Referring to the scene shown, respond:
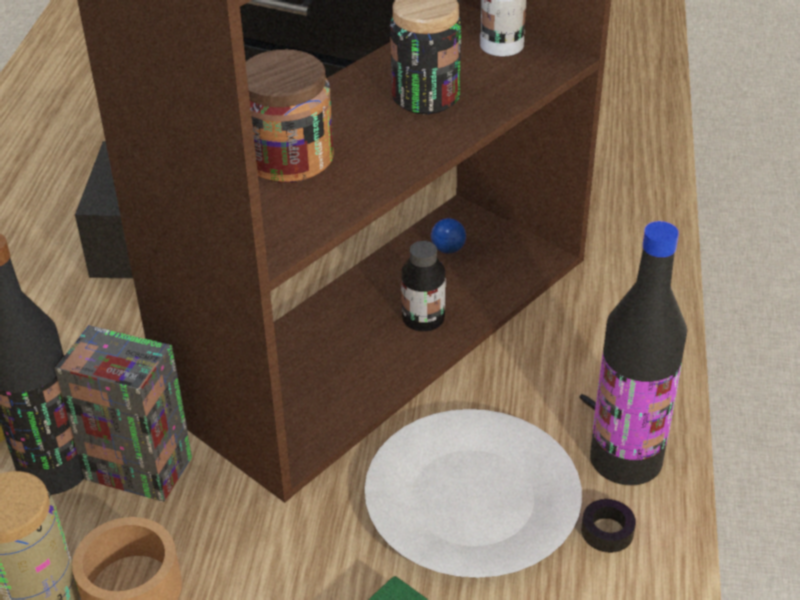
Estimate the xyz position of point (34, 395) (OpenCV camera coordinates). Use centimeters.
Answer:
(-34.7, 9.1, 121.3)

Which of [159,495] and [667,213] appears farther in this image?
[667,213]

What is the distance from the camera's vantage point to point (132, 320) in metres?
1.50

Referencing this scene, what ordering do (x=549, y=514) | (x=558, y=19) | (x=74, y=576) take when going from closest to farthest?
(x=74, y=576), (x=549, y=514), (x=558, y=19)

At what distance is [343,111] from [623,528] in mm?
503

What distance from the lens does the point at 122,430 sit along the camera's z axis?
123.9cm

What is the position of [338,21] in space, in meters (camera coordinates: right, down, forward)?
(-0.076, -0.343, 1.571)

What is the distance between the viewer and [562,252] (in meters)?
1.57

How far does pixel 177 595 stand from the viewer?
1206mm

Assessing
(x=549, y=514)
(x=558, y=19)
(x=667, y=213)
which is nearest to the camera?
(x=549, y=514)

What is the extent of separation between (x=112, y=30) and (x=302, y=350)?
0.50 m

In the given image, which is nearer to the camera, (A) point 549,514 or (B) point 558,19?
(A) point 549,514

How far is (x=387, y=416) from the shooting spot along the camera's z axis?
1375mm

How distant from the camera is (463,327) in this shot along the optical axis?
57.84 inches

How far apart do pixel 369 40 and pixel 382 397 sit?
1.520 feet

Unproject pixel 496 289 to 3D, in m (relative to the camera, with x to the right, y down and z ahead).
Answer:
(0.115, -0.012, 1.518)

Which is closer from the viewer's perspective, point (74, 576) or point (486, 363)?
point (74, 576)

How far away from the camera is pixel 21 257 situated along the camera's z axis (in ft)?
5.22

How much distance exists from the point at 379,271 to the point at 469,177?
7.23 inches

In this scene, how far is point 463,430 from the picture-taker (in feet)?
4.42

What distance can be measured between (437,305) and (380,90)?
25.8cm

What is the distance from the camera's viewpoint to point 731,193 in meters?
2.86

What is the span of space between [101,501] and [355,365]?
0.31 m
